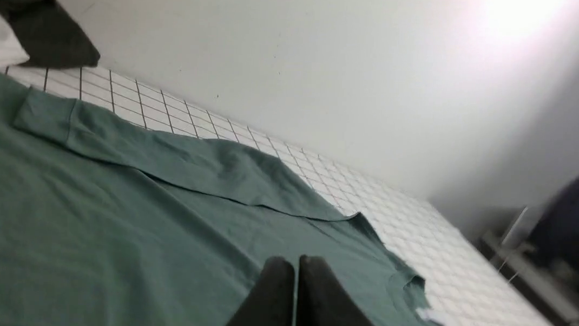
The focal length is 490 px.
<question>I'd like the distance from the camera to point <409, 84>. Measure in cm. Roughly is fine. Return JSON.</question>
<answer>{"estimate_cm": 103}</answer>
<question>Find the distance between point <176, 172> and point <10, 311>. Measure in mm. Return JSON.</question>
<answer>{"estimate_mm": 313}</answer>
